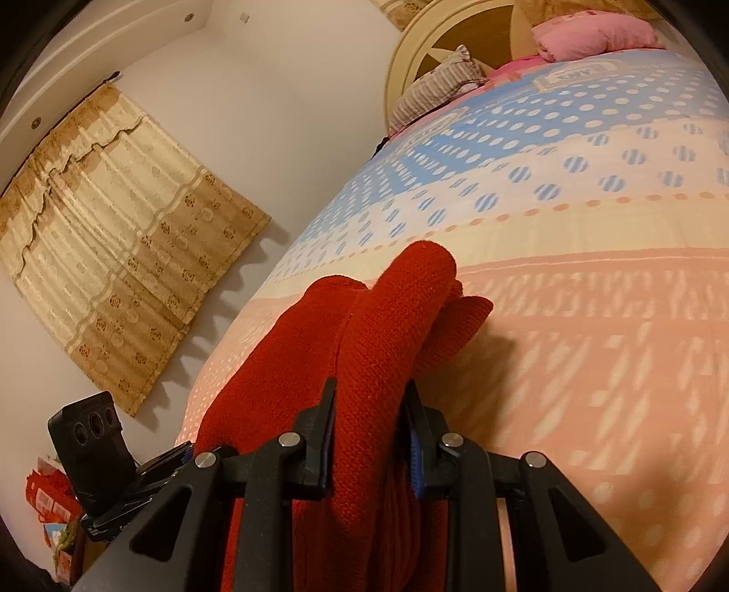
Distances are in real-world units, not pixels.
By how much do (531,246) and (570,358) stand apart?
111mm

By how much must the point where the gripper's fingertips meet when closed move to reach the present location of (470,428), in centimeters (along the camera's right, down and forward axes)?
(6.0, 3.1, 2.0)

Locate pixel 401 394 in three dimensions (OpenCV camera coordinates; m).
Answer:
(0.012, 0.027, 0.092)

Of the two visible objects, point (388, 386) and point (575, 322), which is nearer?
point (388, 386)

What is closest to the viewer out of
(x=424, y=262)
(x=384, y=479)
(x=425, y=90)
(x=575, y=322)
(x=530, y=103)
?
(x=384, y=479)

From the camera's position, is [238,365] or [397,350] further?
[238,365]

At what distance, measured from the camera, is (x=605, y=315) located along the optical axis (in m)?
0.12

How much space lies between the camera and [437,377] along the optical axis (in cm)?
19.1

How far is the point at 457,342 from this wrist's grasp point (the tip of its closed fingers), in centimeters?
4.9

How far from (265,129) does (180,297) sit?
1.33 metres

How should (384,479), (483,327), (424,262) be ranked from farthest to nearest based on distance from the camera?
(483,327), (424,262), (384,479)

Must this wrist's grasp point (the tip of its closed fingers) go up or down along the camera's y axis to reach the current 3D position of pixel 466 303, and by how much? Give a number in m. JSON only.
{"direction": "up", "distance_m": 0.043}

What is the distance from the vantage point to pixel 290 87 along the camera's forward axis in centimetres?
165.2

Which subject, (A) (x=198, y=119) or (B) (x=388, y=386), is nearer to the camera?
(B) (x=388, y=386)

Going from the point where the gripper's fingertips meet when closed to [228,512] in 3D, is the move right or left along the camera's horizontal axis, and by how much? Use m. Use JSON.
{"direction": "left", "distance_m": 0.041}

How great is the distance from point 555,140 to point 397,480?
16.35 inches

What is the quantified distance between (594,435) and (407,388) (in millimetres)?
101

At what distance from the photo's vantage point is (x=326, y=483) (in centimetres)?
6.8

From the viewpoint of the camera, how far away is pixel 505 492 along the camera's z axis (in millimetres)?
61

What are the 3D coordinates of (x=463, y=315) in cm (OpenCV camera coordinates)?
(4.8, 0.0, 13.4)

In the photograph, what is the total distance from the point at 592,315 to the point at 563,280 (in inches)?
1.51

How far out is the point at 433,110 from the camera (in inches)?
43.22

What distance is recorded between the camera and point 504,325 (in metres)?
0.18

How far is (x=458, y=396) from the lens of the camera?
0.555 ft

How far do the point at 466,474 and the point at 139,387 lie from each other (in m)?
1.82

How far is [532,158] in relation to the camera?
265mm

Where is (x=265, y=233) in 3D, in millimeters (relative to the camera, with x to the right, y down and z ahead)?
(-658, -529, 1694)
